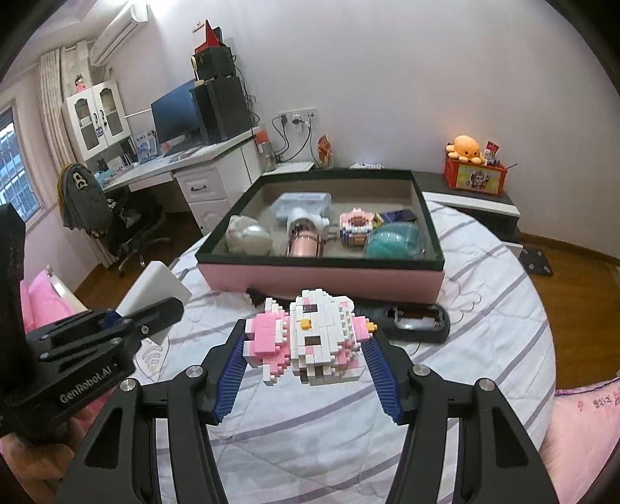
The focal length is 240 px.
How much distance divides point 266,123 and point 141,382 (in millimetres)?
1491

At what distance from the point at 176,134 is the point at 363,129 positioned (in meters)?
1.268

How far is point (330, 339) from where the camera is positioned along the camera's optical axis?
3.54 inches

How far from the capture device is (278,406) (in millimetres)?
180

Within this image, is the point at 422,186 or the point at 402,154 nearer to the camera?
the point at 422,186

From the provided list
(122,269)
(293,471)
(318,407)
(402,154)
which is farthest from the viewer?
(122,269)

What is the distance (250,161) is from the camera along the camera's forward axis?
126.5 centimetres

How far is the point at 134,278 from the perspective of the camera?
156.1 centimetres

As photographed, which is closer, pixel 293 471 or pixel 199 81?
pixel 293 471

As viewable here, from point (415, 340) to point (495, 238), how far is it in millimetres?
230

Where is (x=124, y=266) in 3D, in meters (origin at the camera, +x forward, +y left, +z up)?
(1.729, 1.655, -0.005)

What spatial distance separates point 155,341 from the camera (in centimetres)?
14.6

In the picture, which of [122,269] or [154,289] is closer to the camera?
[154,289]

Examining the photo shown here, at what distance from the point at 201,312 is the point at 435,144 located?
1379mm

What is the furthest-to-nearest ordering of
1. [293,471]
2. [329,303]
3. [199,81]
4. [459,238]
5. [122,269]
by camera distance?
[122,269]
[199,81]
[459,238]
[293,471]
[329,303]

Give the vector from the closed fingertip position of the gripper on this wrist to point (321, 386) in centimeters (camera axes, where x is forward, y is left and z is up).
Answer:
(5.9, -1.2, -6.8)

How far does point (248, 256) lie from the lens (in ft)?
0.817

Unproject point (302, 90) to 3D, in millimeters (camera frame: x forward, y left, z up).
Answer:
(1087, 16, 992)

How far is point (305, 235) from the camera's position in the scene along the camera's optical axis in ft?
0.910

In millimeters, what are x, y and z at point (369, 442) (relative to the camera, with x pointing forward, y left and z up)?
(143, -49, -136)

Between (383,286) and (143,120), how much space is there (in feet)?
7.816

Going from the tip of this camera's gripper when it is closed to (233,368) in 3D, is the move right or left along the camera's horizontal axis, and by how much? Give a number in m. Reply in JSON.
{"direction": "left", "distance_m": 0.029}

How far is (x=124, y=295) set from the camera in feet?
4.720

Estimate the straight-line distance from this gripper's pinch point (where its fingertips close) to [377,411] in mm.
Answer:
104

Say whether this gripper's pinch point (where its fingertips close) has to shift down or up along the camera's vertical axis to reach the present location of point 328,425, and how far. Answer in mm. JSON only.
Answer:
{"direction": "down", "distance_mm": 92}

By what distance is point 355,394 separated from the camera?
0.178 metres

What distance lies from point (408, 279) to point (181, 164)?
1218mm
